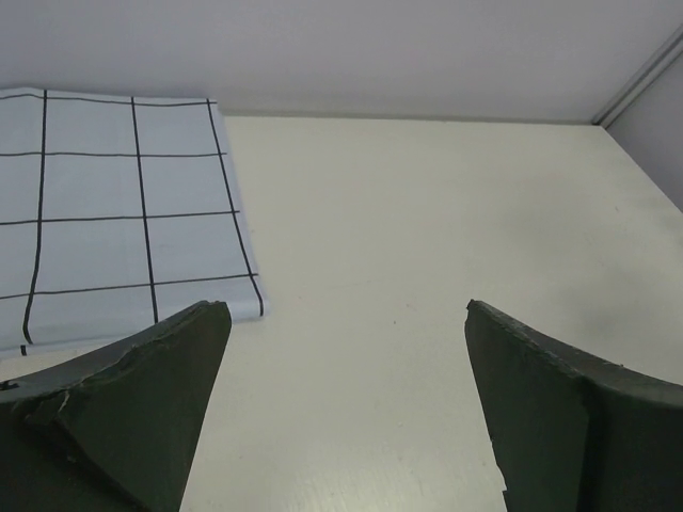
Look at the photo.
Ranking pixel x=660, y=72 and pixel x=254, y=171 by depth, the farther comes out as pixel x=660, y=72.
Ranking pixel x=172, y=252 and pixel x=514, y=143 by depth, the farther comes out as pixel x=514, y=143.
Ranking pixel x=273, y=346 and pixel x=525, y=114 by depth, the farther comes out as pixel x=525, y=114.
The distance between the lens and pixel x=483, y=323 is 0.13 metres.
